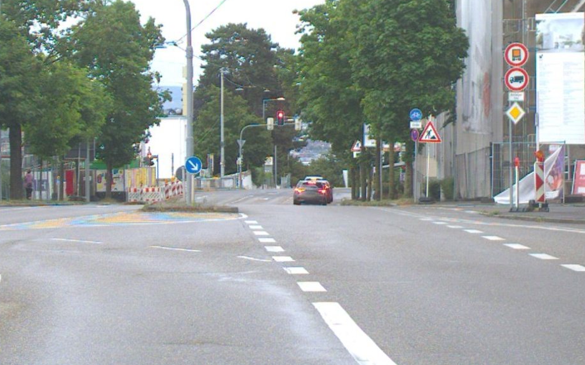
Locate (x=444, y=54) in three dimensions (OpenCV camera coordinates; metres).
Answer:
(5.30, -4.43, 76.05)

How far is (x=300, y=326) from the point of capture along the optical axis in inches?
711

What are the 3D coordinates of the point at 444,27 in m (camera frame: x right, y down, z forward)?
(5.30, -5.35, 75.90)

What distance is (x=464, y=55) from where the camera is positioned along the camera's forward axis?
7671cm

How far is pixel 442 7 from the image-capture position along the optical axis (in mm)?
75804

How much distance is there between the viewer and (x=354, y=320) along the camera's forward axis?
18.7 metres

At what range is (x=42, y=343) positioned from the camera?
54.4ft

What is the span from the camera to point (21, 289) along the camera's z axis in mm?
22347

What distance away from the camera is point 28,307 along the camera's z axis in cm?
1974

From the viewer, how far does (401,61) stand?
76814 mm

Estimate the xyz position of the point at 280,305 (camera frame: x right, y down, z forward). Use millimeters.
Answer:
(-114, 1150, 20576)

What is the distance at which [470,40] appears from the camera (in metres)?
77.2

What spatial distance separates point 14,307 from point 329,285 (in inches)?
179
